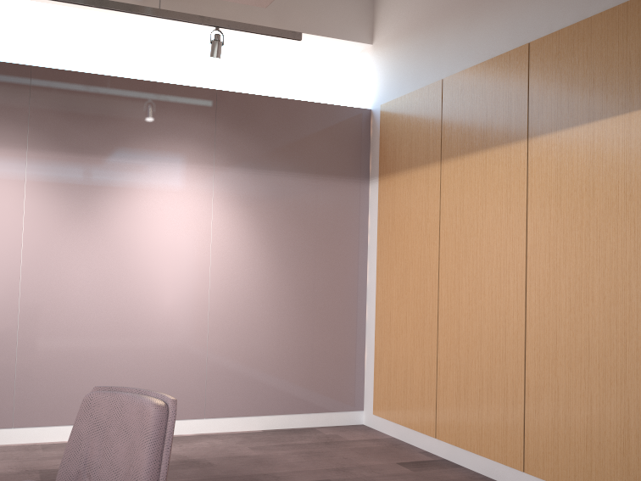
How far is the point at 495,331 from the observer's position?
5370 millimetres

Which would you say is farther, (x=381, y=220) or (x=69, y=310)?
(x=381, y=220)

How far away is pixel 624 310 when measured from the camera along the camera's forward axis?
14.1ft

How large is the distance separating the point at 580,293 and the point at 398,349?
230cm

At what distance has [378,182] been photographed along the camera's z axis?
23.3 ft

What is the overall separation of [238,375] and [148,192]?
1792mm

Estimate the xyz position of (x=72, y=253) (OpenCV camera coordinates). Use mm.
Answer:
(-2040, 104, 6179)

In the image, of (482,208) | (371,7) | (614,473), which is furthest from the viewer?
(371,7)

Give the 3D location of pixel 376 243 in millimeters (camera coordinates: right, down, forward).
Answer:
(526, 32, 7122)

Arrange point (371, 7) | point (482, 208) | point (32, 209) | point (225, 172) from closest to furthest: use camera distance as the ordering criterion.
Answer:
1. point (482, 208)
2. point (32, 209)
3. point (225, 172)
4. point (371, 7)

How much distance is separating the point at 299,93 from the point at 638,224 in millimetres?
3986

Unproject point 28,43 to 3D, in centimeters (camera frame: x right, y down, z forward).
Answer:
(-250, -168, 641)

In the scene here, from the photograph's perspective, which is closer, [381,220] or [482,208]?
[482,208]

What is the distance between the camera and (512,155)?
17.3 ft

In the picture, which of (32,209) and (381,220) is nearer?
(32,209)

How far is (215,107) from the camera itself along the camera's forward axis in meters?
6.71

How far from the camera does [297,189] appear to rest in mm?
6997

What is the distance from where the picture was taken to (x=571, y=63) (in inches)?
188

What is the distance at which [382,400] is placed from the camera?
6847 mm

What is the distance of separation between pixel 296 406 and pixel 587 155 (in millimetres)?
3600

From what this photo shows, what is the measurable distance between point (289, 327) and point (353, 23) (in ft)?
9.86

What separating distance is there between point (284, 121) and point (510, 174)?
2453 mm

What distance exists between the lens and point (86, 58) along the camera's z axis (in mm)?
6591
